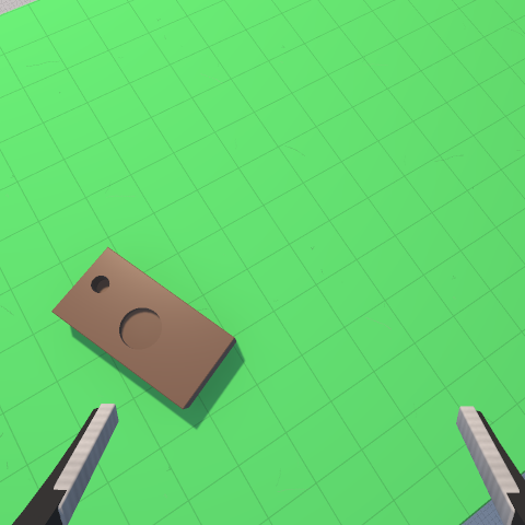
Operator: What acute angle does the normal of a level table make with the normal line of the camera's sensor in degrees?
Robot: 16 degrees.
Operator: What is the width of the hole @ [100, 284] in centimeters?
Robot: 1.2 centimeters.
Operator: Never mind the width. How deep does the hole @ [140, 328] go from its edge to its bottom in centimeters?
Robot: 0.5 centimeters.
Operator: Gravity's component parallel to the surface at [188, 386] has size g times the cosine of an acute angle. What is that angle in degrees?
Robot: 89 degrees.
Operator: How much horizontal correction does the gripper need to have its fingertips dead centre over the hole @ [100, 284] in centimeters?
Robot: 13.3 centimeters.
